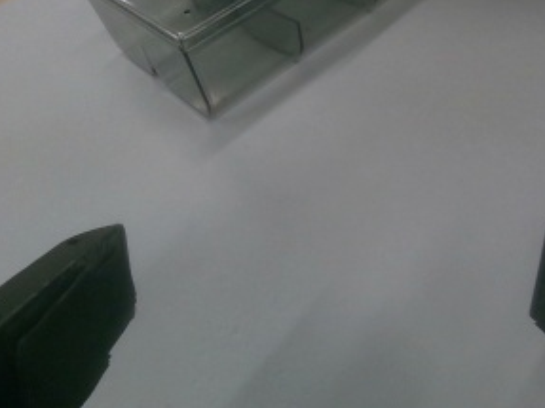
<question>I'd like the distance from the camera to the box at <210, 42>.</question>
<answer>Around 0.185 metres</answer>
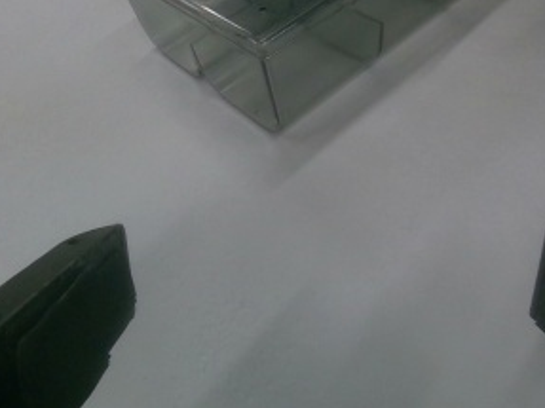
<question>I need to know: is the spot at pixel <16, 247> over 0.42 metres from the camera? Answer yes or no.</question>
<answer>No</answer>
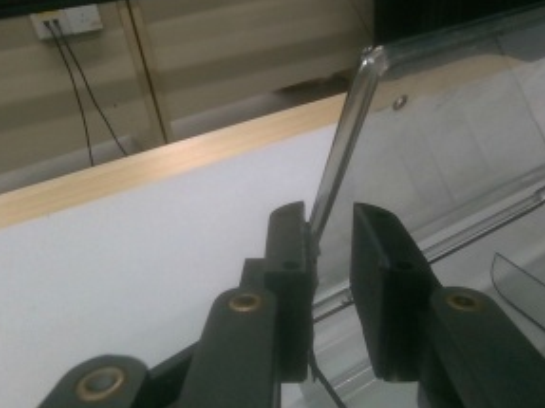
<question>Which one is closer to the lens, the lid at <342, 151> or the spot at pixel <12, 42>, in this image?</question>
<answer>The lid at <342, 151></answer>
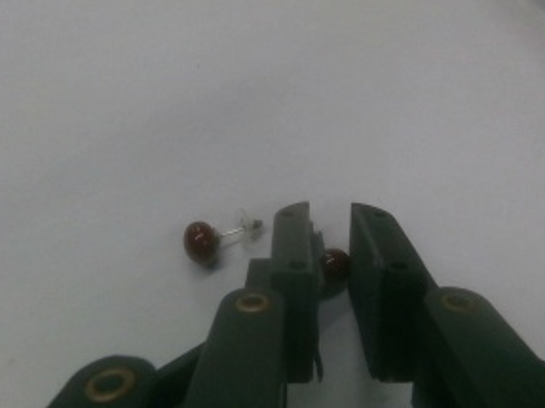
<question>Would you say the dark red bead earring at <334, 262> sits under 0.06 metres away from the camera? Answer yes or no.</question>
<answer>No</answer>
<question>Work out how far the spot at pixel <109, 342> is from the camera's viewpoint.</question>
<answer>Around 0.106 metres</answer>
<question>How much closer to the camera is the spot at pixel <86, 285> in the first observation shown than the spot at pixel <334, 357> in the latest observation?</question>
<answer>0.028 metres</answer>
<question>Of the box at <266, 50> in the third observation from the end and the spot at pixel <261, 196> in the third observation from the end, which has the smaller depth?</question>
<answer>The box at <266, 50> in the third observation from the end</answer>
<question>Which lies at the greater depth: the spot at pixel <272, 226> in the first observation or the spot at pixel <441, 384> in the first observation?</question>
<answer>The spot at pixel <272, 226> in the first observation</answer>
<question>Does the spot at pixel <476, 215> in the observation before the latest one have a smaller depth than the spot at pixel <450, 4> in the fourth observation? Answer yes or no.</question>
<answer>No</answer>
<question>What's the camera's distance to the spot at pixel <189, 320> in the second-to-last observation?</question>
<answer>Around 0.224 metres</answer>
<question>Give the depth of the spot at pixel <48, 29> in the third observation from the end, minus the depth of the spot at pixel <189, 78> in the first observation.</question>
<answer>0.078 metres</answer>
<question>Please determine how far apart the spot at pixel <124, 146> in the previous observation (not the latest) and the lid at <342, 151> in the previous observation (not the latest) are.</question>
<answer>Around 1.441 metres</answer>
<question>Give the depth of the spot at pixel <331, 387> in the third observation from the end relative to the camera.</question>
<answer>Around 0.122 metres</answer>
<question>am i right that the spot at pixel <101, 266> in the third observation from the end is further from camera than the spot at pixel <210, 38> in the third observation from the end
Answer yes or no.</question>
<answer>No</answer>
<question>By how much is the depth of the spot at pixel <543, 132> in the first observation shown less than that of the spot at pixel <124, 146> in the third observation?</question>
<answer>1.255 metres</answer>
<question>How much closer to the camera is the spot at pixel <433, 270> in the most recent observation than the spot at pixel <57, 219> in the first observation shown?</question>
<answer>0.085 metres</answer>
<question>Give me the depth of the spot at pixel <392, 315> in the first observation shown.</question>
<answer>Around 0.136 metres</answer>
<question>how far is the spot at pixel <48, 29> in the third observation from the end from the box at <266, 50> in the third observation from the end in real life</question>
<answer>Around 0.209 metres</answer>
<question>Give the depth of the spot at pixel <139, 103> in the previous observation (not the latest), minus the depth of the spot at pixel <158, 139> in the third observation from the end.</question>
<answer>1.181 metres</answer>
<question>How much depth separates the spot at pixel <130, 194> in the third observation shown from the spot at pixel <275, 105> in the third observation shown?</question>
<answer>Around 1.332 metres</answer>
